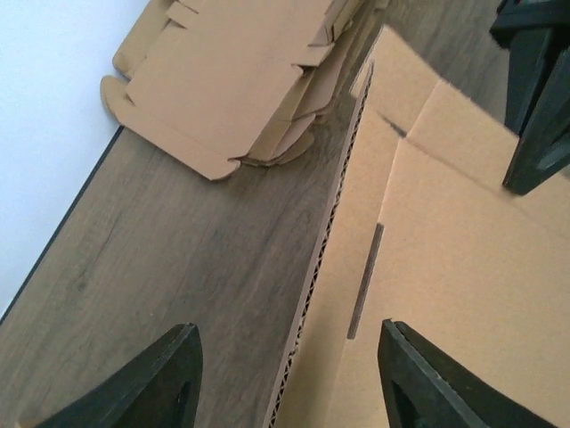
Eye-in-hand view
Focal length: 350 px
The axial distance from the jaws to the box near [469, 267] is 7.9 cm.
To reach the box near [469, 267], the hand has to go right.
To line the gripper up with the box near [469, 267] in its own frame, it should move 9.2 cm to the right and 2.6 cm down.
